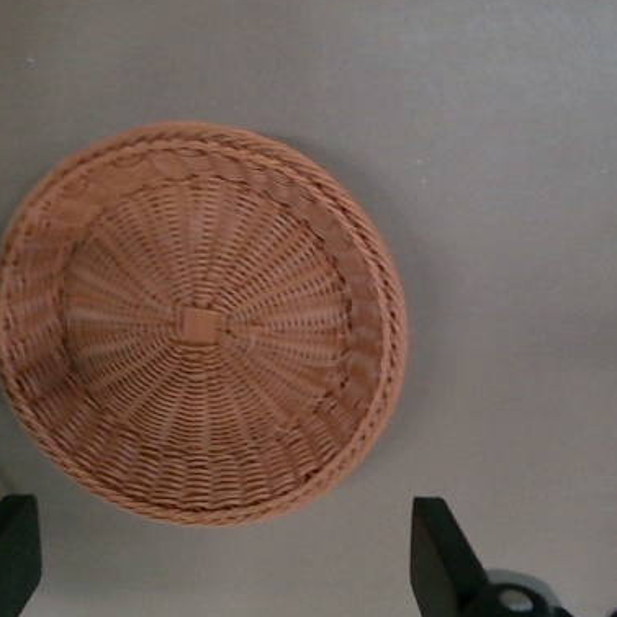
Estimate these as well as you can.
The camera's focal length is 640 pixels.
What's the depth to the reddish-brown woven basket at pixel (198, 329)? ~48.4 centimetres
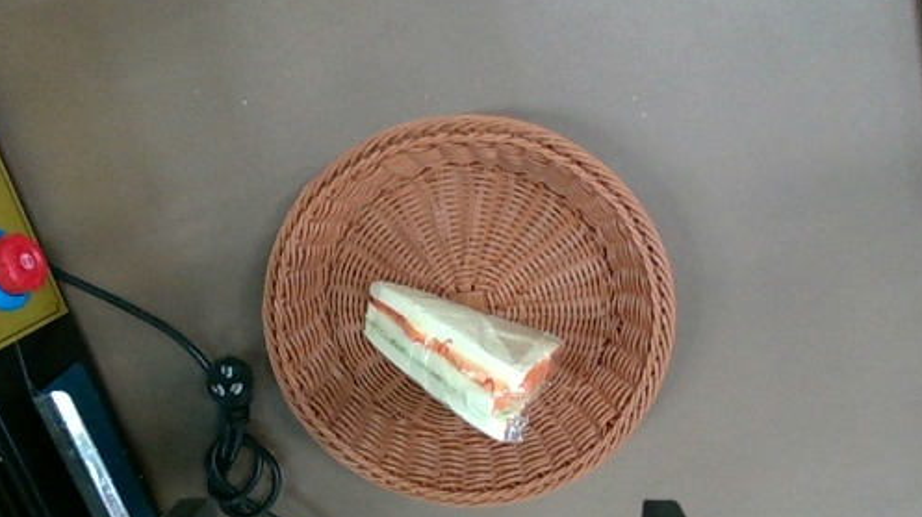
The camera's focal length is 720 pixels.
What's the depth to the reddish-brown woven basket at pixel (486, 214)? ~53.9 centimetres
